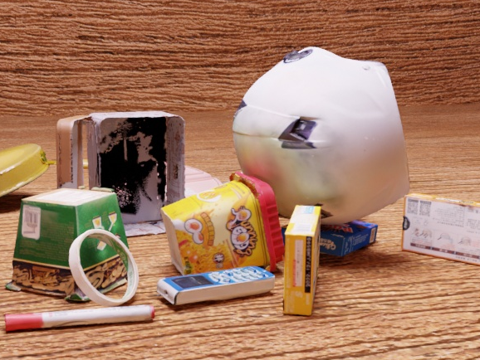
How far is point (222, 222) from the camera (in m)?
0.87
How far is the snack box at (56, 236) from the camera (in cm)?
87.2
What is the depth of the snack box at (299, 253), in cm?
82.8
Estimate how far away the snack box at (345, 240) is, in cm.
101.1
